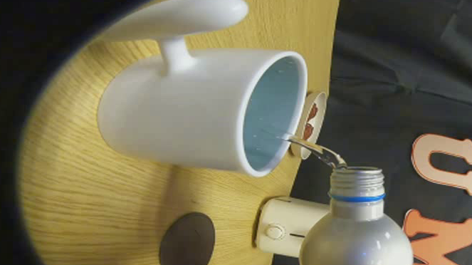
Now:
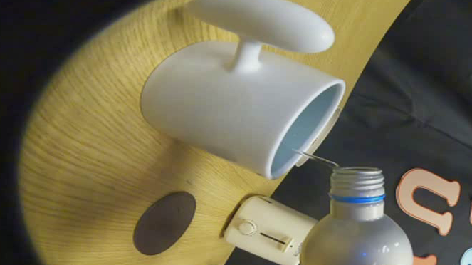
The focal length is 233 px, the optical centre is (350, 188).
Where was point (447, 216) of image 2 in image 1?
[471, 175]
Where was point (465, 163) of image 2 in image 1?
[470, 119]
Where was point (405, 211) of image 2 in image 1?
[427, 178]
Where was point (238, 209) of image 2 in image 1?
[260, 215]
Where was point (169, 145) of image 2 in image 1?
[155, 170]
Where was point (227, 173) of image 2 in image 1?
[232, 183]
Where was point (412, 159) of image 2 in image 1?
[416, 127]
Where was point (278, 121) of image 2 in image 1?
[226, 108]
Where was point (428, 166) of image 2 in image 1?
[434, 130]
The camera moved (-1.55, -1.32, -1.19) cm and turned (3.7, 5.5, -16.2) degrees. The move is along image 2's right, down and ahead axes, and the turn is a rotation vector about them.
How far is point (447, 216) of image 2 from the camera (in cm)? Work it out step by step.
In image 1: (471, 175)
Lens distortion: too large to triangulate
Estimated depth ≈ 97.1 cm
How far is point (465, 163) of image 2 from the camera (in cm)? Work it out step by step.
In image 1: (470, 119)
Lens distortion: too large to triangulate
Estimated depth ≈ 106.1 cm
